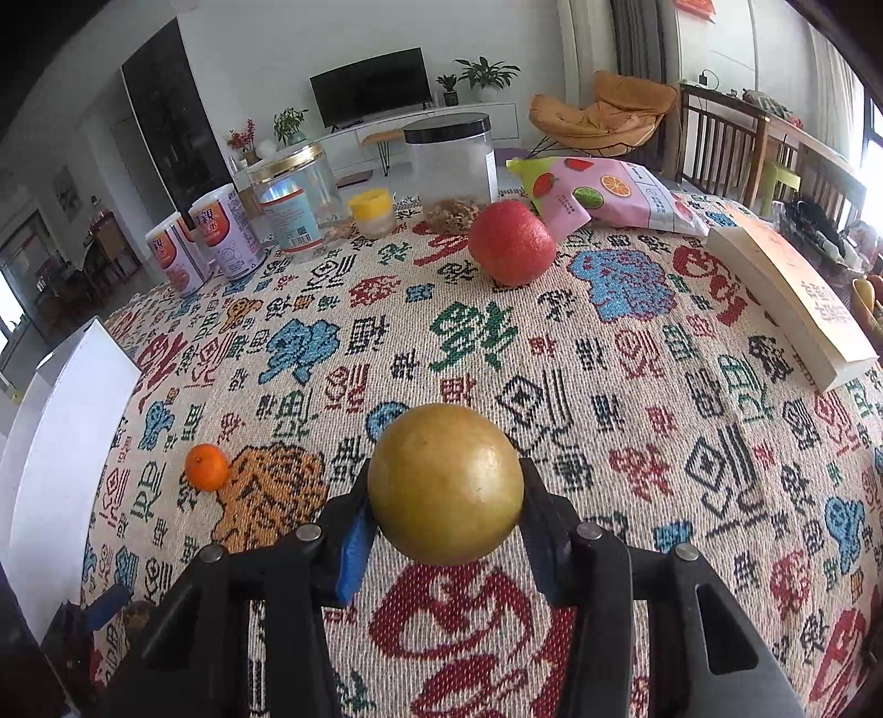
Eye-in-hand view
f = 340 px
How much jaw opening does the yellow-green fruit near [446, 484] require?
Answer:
roughly 43 mm
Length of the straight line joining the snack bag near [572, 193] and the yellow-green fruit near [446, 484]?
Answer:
roughly 286 mm
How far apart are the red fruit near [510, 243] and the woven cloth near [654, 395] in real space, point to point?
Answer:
roughly 136 mm
